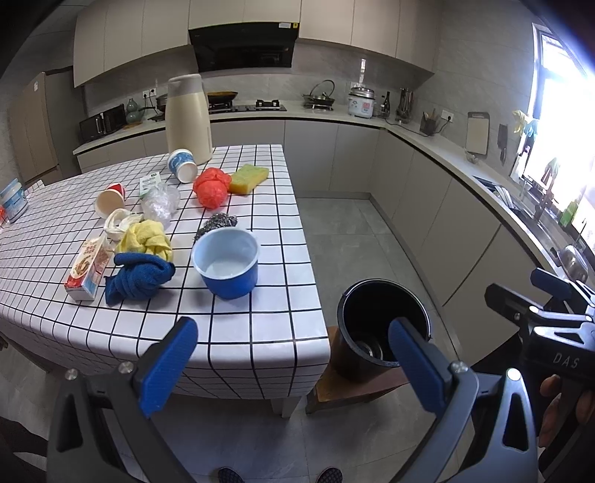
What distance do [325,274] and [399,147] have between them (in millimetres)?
1137

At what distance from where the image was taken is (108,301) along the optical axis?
0.752 ft

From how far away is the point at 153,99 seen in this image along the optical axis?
1586 millimetres

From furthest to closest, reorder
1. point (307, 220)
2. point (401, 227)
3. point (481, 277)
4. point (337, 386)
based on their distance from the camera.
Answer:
point (307, 220) → point (401, 227) → point (481, 277) → point (337, 386)

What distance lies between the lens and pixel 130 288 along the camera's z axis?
0.226 metres

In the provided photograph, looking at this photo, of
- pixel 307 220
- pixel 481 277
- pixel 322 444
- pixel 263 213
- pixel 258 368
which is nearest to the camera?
pixel 258 368

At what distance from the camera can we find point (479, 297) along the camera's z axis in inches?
34.05

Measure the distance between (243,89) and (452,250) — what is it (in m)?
2.193

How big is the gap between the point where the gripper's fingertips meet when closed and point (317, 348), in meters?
0.116

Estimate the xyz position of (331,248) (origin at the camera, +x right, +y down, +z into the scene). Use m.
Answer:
(0.294, -0.031, 1.624)

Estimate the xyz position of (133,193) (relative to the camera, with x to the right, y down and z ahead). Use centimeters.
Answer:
(-38.8, -14.6, 44.8)

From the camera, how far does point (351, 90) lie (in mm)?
1538

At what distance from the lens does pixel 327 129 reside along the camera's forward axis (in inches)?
64.04

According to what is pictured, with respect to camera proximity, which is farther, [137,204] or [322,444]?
[322,444]

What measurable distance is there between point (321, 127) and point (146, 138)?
1459 mm

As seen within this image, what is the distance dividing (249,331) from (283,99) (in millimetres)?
2277

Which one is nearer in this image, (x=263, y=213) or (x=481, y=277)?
(x=263, y=213)

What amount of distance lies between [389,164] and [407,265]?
83.9 centimetres

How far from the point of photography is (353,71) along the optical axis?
1658 mm

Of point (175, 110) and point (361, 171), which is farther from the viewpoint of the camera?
point (361, 171)

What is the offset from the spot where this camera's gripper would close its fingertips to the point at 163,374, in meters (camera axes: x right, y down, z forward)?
(-0.049, 0.012, -0.062)

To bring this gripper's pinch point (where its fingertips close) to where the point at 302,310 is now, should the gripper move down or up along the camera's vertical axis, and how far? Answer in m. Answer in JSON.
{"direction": "down", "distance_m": 0.032}

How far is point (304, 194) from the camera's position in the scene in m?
2.062

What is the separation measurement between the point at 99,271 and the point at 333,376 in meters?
0.633

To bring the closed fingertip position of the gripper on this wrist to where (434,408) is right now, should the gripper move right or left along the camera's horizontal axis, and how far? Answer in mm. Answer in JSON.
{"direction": "right", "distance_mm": 52}

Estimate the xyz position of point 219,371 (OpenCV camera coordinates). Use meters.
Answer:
(-0.079, 0.132, 0.218)

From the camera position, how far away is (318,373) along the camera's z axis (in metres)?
0.253
